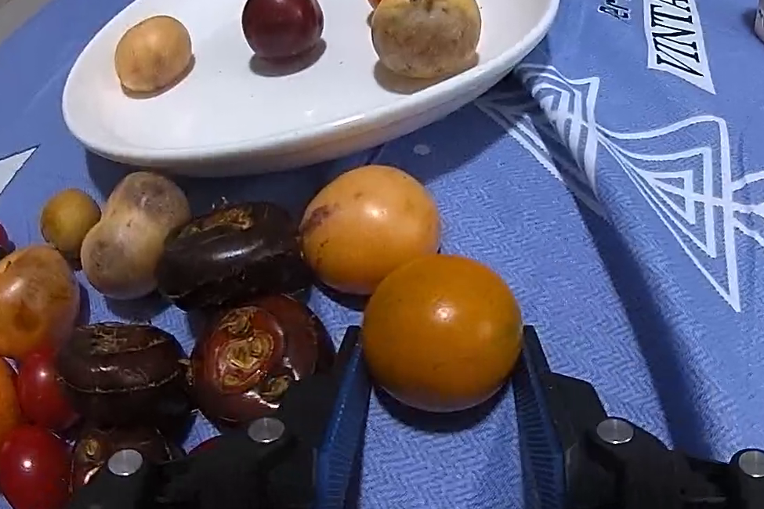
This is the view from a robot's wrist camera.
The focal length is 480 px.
<question>For my depth test, please say which of the orange fruit near x=441, y=325 and the white oval plate is the farther object. Tell me briefly.</question>
<answer>The white oval plate is the farther one.</answer>
<question>2 inches wide hole, the orange fruit near x=441, y=325 pass or not
(yes/no)</question>
<answer>yes</answer>
